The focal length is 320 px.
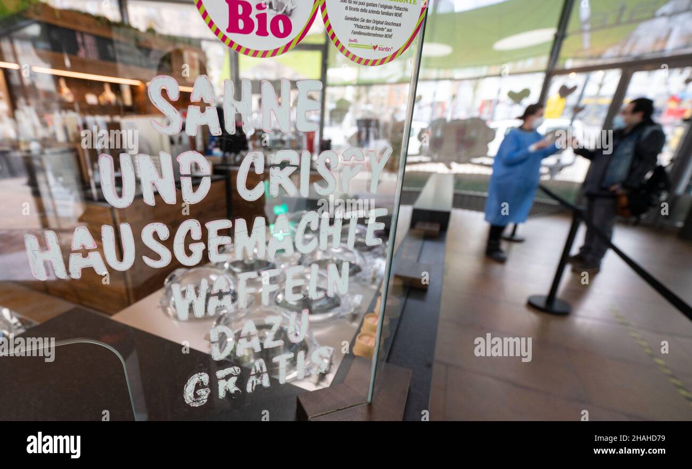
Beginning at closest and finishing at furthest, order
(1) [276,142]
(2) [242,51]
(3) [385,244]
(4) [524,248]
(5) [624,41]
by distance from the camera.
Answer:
(2) [242,51], (1) [276,142], (3) [385,244], (4) [524,248], (5) [624,41]

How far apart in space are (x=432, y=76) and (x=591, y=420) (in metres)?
2.61

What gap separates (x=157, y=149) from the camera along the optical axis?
0.75 meters

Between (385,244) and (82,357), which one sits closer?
(82,357)

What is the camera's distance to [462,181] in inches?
245

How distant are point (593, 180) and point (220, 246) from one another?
354 cm

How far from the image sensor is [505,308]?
8.83ft

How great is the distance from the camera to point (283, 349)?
1.07m

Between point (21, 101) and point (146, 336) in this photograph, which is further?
point (21, 101)

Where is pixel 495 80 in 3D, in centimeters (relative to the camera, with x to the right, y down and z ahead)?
(255, -262, 545)

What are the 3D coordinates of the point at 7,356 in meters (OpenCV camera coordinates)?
(-1.07, 0.39, 1.02)

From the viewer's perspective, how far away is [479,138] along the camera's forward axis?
5.58 metres

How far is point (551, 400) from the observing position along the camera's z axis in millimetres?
1776

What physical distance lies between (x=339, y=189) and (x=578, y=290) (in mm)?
3227

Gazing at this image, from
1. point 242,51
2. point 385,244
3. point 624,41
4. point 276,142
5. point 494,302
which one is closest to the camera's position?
point 242,51

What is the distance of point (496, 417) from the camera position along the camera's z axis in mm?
1654

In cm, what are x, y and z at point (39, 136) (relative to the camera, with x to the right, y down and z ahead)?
(-205, -65, 214)

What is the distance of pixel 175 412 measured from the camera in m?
0.92

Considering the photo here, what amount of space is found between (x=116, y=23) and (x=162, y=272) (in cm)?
76

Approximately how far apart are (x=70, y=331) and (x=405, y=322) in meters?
1.33

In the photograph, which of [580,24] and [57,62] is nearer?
[57,62]

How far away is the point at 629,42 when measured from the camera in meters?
4.93

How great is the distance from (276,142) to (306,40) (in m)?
0.34
